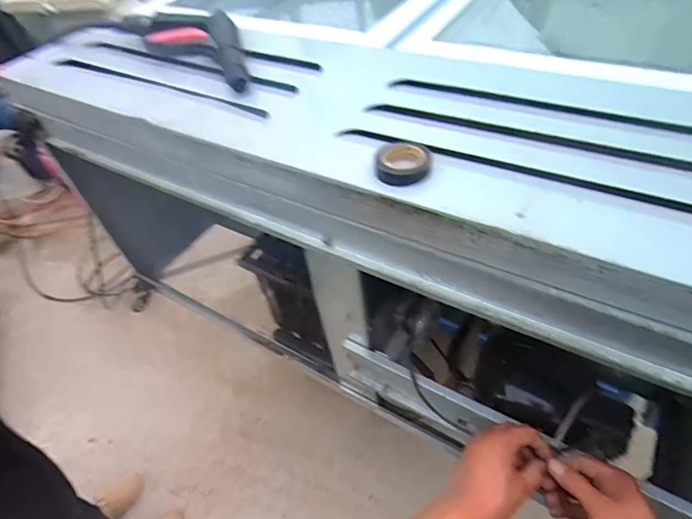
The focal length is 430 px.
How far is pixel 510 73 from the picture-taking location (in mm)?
546

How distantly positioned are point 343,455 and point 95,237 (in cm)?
103.8

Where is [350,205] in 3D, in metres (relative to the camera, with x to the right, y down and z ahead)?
(0.005, -0.059, 0.467)

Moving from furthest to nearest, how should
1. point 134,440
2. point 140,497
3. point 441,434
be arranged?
point 134,440
point 140,497
point 441,434

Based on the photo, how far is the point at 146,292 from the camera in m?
1.071

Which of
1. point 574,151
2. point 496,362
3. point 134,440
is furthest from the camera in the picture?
point 134,440

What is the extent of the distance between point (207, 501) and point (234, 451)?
0.158m

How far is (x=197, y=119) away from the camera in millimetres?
563

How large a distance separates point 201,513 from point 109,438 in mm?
435

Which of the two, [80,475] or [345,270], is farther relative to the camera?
[80,475]

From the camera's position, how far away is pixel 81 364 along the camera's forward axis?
5.629ft

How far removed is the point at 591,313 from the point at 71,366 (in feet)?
6.231

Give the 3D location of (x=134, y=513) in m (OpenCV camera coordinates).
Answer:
(-0.640, 0.771, 1.307)

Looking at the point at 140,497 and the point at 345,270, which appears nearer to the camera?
the point at 345,270

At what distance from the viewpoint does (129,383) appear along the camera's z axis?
5.414 ft

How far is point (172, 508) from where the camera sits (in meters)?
1.309

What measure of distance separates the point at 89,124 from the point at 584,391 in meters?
0.797

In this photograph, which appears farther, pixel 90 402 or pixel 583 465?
pixel 90 402

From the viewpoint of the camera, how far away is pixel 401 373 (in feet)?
2.061

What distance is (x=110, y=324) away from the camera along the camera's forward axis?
165.2cm

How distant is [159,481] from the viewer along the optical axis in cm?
137.9

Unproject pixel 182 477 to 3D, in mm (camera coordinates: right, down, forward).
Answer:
(-518, 690, 1365)

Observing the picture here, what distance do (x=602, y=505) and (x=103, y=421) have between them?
1.591 metres
